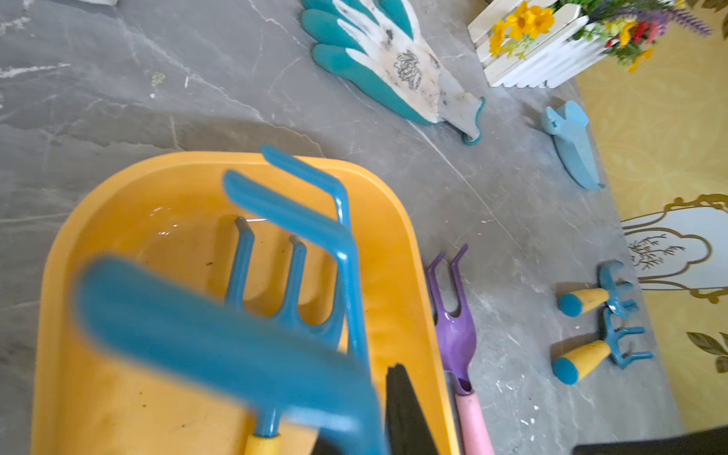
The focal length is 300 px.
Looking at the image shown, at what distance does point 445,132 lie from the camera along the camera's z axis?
33.5 centimetres

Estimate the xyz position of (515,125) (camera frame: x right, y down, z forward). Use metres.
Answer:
(0.216, -0.136, 0.420)

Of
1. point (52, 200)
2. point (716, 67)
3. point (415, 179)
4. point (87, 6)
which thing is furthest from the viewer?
point (716, 67)

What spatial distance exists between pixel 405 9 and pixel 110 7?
0.836 feet

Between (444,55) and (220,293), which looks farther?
(444,55)

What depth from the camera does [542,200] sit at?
1.346ft

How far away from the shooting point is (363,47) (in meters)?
0.271

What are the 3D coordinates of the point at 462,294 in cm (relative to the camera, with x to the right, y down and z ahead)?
(9.4, 5.9, 29.1)

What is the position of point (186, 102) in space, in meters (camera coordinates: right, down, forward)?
(-0.119, -0.079, 0.200)

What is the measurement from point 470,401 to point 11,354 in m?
0.277

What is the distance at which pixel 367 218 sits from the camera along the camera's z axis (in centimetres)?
20.3

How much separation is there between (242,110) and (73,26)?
0.327 feet

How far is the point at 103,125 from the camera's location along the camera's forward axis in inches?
6.89

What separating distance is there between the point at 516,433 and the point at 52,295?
0.345 metres

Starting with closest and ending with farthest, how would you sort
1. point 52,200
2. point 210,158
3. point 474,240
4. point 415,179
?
1. point 210,158
2. point 52,200
3. point 415,179
4. point 474,240

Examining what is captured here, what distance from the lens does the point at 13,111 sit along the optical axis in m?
0.157

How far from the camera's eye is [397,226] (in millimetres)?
193

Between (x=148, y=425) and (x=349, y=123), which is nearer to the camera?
(x=148, y=425)

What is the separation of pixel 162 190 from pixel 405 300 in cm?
14.7

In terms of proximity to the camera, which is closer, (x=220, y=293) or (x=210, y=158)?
(x=210, y=158)

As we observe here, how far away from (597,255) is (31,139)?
0.612 m

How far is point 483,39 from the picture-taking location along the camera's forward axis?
0.405m

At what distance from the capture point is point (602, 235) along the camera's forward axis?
482 millimetres
